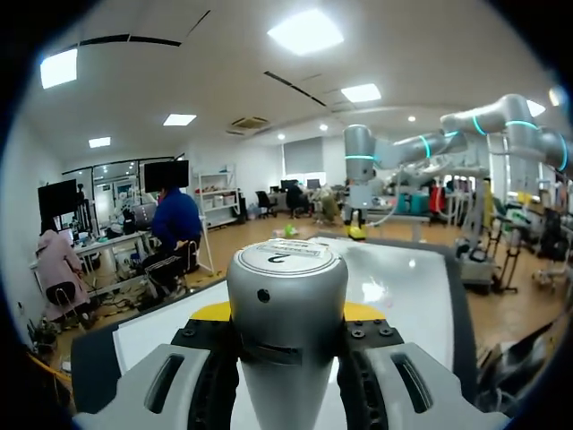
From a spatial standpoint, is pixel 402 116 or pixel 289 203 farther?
pixel 289 203

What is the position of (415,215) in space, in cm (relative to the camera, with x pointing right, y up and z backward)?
(104.1, 5.3, -134.0)

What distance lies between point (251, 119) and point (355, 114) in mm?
2357

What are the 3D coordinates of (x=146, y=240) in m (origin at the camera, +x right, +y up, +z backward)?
(-1.460, -0.189, -1.501)

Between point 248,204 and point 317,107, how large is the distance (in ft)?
11.362

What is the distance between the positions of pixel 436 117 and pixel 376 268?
14.715ft

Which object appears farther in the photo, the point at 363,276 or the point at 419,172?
the point at 419,172

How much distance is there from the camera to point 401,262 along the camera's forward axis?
55.1cm

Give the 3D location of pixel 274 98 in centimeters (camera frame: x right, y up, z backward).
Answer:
(-29.9, 221.4, -286.8)

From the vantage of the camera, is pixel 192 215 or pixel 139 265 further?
pixel 139 265

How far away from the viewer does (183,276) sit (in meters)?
1.649

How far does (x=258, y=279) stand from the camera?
0.065 meters

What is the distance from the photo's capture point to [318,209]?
463.3 centimetres

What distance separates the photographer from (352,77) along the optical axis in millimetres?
2120

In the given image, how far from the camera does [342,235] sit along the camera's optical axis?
0.920m

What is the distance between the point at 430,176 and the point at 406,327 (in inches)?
58.83

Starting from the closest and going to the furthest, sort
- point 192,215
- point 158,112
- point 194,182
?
1. point 192,215
2. point 158,112
3. point 194,182

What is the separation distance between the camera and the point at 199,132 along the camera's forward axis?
4.068 m

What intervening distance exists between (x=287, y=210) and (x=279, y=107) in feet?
10.806

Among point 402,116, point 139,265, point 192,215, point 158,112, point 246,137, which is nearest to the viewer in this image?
point 192,215

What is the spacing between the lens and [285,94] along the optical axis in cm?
275.1

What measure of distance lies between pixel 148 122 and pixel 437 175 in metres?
4.627

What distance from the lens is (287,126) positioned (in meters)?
4.425
